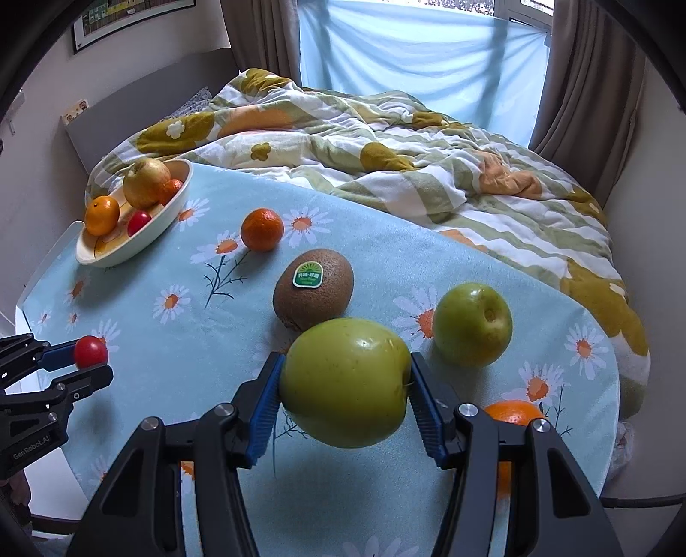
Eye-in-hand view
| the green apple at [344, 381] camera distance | 8.8 cm |
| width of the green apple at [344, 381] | 5.0 cm |
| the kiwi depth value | 15.6 cm |
